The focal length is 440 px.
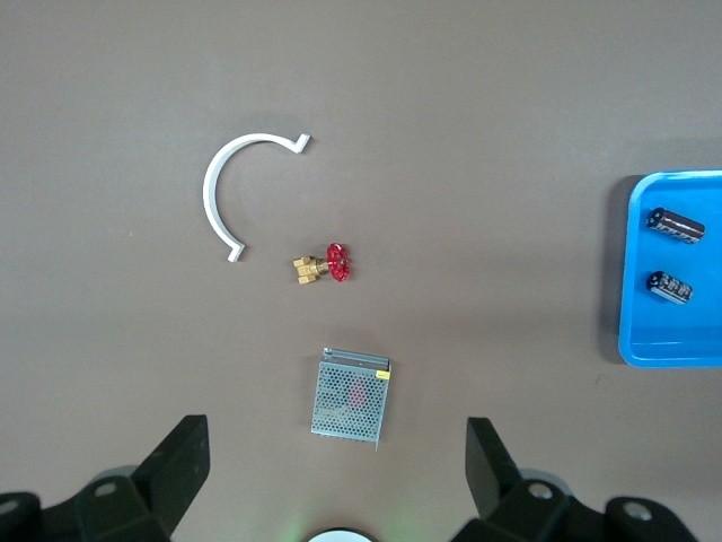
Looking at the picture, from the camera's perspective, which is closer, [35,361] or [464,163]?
[464,163]

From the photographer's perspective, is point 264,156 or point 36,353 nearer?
point 264,156

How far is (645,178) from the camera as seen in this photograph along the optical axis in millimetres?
550

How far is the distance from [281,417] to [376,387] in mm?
162

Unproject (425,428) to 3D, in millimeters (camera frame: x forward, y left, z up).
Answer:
(658, -92, -230)

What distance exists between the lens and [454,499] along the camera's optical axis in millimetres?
678

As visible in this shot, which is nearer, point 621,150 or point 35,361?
point 621,150

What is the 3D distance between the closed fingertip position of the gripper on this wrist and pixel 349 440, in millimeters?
537

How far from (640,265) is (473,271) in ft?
0.75

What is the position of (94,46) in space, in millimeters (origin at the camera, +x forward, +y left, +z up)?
(577, 360, 305)

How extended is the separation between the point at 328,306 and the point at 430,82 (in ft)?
1.09

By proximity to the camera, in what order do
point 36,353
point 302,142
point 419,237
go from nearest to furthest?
point 302,142 < point 419,237 < point 36,353

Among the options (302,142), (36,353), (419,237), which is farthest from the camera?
(36,353)

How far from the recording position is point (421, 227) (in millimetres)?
605

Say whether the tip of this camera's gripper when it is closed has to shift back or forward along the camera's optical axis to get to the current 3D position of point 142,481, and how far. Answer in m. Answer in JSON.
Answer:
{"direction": "back", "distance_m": 0.050}

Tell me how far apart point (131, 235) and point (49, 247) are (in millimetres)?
126

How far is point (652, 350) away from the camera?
610 mm

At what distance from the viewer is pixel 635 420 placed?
0.64m

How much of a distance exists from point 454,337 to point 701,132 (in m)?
0.42

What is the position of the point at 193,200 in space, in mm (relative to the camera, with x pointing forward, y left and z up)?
(609, 239, 105)

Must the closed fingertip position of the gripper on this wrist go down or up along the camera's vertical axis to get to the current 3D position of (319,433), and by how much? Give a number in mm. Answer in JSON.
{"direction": "down", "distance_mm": 167}

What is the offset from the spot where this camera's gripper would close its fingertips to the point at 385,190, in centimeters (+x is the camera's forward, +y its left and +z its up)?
(43.3, -3.8, 17.9)

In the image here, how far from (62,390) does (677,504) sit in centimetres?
96.1

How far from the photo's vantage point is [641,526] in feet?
0.30

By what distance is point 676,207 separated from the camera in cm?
58.5

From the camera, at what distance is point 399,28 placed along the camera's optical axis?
560 mm

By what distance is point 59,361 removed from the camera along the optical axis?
0.66 meters
